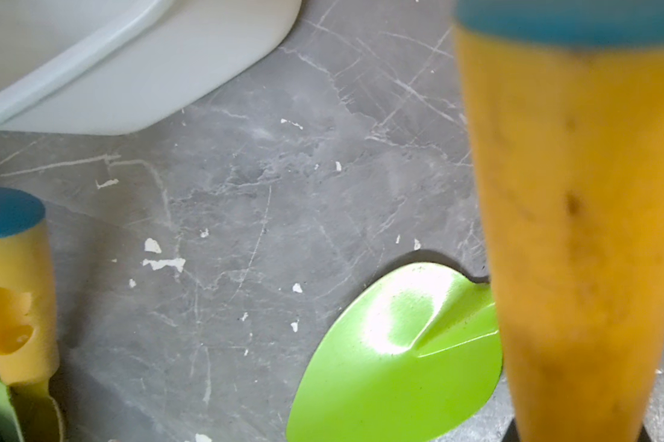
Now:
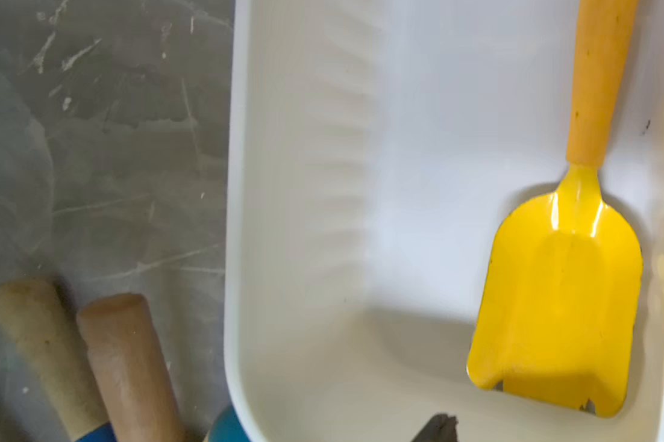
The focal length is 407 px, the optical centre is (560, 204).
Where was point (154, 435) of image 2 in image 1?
out of view
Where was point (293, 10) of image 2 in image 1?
out of view
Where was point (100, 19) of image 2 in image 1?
out of view
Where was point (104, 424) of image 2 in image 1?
out of view
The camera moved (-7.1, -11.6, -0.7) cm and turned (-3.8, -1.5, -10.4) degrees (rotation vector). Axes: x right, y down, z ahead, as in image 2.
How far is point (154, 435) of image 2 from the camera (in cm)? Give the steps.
Same point in image 1: out of view, so can't triangulate
Depth ≈ 20.7 cm
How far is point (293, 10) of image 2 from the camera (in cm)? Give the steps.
Same point in image 1: out of view, so can't triangulate
Depth ≈ 15.9 cm
